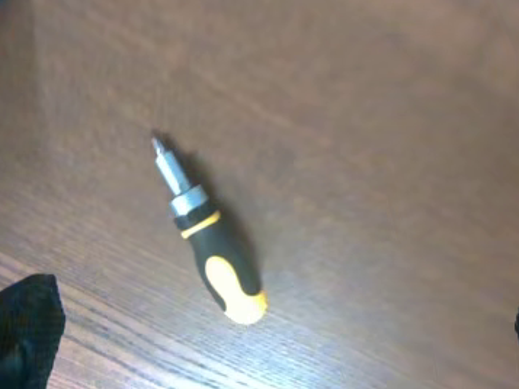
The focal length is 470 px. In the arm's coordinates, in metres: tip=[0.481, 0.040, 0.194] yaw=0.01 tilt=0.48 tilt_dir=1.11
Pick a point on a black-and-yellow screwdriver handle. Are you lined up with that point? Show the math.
Black-and-yellow screwdriver handle: pixel (224, 263)
Going straight down, the gripper lands at: (215, 184)
Error right in the picture ~ 0.004 m
Error up in the picture ~ -0.040 m
Picture right, in the arm's axes = (cos(yaw), sin(yaw)) = (cos(0.01), sin(0.01)) = (1.000, 0.010)
Picture up, in the arm's axes = (-sin(yaw), cos(yaw)) = (-0.010, 1.000)
Move = error right * picture right + error up * picture up = 0.004 * (1.000, 0.010) + (-0.040) * (-0.010, 1.000) = (0.004, -0.040) m
New position = tip + move = (0.481, 0.040) + (0.004, -0.040) = (0.485, 0.000) m
Distance to move = sqrt(0.004**2 + (-0.040)**2) = 0.040 m
Lined up (within 0.02 m)? 0.040 >= 0.02, so no
